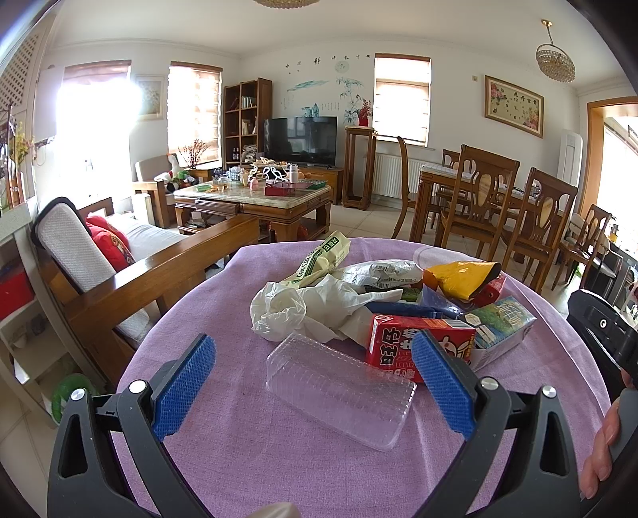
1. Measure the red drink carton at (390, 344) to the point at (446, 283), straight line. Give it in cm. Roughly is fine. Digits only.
14
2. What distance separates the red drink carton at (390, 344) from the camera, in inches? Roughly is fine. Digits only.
8
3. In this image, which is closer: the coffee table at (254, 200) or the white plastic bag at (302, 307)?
white plastic bag
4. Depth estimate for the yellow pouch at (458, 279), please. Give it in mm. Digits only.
258
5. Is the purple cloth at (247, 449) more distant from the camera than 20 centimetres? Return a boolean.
False
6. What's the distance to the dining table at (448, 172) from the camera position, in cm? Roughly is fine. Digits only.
162
